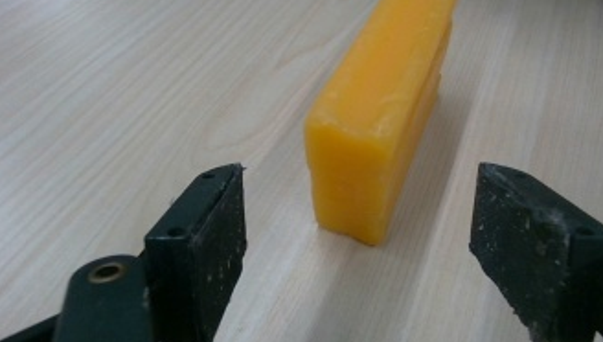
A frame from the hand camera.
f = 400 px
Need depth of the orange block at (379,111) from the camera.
about 0.126 meters
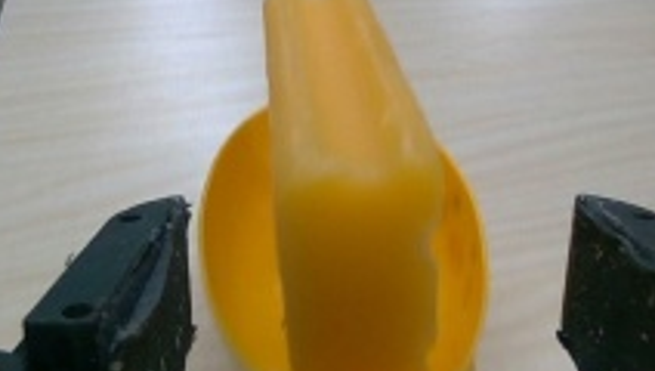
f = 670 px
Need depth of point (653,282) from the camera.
about 0.079 meters
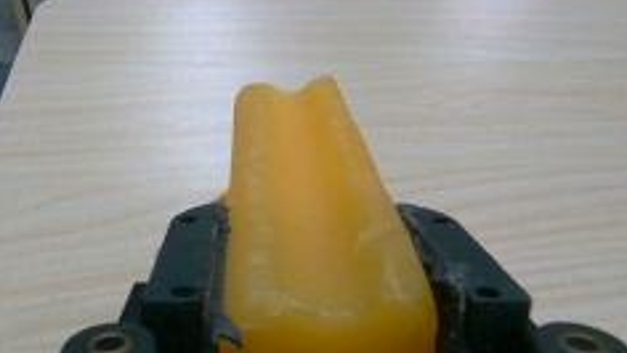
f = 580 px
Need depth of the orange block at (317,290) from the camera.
about 0.080 meters
